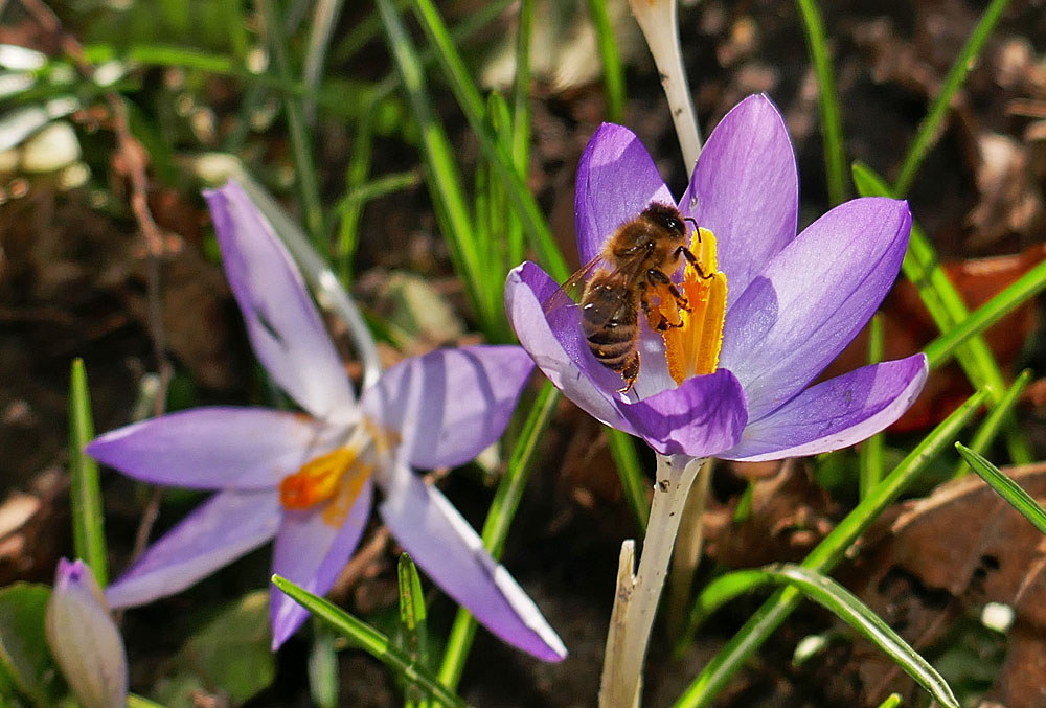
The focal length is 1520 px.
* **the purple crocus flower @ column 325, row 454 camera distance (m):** 0.119
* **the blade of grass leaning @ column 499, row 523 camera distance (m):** 0.113
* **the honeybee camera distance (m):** 0.096
